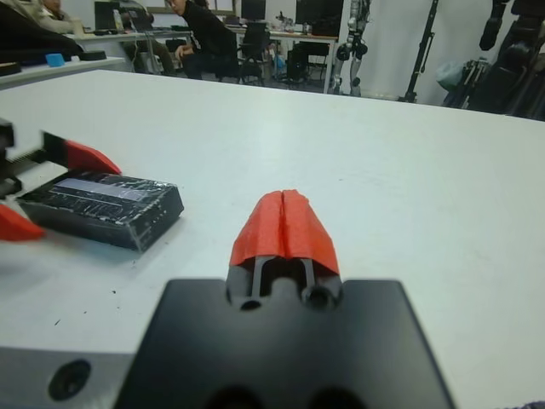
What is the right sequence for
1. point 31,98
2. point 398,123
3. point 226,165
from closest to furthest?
point 226,165
point 398,123
point 31,98

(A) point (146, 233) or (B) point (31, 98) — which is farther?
(B) point (31, 98)

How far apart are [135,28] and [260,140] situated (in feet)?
10.621

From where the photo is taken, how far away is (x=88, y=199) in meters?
0.190

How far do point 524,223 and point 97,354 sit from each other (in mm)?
338

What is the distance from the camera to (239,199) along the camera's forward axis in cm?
24.5

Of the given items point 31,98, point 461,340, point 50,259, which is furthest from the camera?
point 31,98

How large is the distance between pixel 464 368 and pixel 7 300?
0.259 metres

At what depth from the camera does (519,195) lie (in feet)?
0.886

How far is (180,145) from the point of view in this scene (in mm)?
349

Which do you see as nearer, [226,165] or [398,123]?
[226,165]

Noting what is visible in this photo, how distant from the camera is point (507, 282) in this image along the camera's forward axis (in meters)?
0.172

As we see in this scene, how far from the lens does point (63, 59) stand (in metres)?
0.912

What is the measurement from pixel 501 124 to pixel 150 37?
324.6 cm

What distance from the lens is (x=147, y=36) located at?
8.459ft

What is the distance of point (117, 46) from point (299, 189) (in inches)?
129.67

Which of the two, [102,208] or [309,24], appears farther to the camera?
[309,24]

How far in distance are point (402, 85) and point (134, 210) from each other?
327.2cm

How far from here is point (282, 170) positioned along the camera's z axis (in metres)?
0.298

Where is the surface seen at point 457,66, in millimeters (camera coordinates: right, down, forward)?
(1561, -1357, 2211)

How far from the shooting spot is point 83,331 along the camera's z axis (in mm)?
135

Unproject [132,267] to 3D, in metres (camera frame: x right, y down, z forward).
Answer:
(-0.101, 0.032, 0.173)

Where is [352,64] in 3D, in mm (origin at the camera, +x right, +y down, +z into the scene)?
(630, -1365, 2213)
